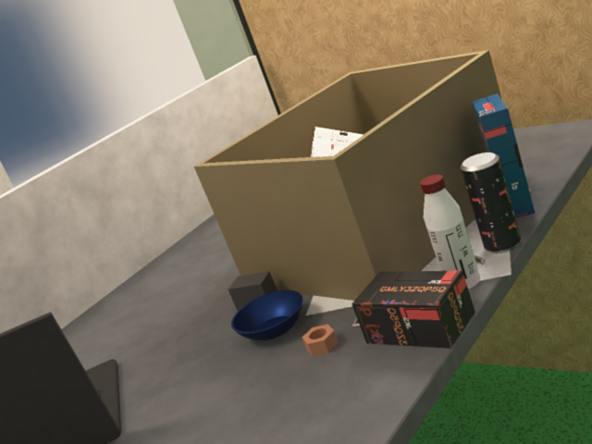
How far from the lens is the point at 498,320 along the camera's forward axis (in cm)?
182.1

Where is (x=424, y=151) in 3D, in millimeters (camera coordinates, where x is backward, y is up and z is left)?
(-1096, 102, -184)

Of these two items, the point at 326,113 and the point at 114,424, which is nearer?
the point at 114,424

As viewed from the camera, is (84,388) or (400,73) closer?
(84,388)

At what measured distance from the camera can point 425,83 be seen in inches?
51.49

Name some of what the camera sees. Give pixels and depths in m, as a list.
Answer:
- nut (320, 340): 0.978 m
- bowl (268, 315): 1.122 m
- box (414, 308): 0.896 m
- bottle (448, 230): 0.973 m

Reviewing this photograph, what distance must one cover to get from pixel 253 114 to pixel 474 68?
71.0 centimetres

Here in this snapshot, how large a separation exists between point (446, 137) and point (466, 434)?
844 mm

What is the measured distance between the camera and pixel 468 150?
117.2 centimetres

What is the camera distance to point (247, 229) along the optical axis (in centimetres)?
117.6

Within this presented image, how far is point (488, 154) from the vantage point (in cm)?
104.0

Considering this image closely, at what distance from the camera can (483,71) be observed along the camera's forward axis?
119.6 cm

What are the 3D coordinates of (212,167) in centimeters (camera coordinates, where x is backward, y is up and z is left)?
(-115.5, 8.1, 12.6)

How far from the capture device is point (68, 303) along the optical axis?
4.570ft

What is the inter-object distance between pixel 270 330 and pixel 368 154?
0.889ft

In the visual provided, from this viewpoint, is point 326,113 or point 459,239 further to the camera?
point 326,113

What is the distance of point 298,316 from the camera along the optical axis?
106.1cm

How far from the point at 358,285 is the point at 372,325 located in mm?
121
